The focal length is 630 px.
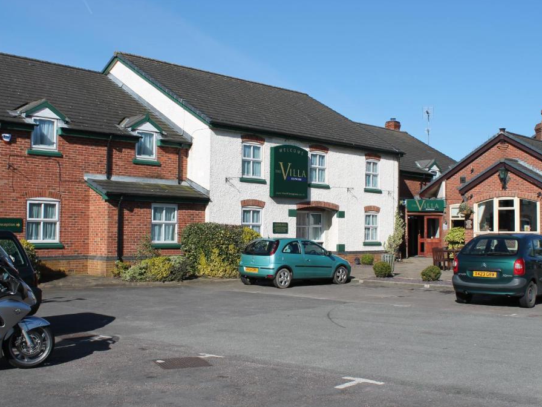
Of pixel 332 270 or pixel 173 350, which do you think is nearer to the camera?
pixel 173 350

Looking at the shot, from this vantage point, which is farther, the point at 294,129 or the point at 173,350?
the point at 294,129

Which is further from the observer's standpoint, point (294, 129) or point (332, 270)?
point (294, 129)

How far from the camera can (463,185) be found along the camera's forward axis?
2822 centimetres

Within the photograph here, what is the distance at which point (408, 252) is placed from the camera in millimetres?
35073

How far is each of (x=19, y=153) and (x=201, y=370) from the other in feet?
50.7

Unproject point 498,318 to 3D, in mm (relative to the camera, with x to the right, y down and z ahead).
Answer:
(4563, 2296, 12551)

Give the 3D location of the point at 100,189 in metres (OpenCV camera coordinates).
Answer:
(-5.85, -0.49, 21.67)

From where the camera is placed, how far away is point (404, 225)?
3318 centimetres

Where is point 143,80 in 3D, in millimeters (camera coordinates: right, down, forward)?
(-5500, -5294, 27114)

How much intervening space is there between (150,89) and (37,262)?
31.8ft

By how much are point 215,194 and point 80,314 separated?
12347mm

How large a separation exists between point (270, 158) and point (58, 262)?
9789 mm

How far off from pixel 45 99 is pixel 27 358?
1643cm

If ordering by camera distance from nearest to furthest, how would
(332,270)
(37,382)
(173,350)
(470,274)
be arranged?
(37,382)
(173,350)
(470,274)
(332,270)

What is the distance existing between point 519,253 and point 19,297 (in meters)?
10.6

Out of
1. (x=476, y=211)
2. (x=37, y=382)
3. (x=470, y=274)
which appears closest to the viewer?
(x=37, y=382)

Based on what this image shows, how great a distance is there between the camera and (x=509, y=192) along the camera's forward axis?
26131mm

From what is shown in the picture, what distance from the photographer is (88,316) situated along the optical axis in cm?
1261

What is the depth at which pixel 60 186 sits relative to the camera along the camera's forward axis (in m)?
21.8

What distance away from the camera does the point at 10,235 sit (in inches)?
386

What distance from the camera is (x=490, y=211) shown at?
27.1m

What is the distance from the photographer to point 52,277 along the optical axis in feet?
68.8
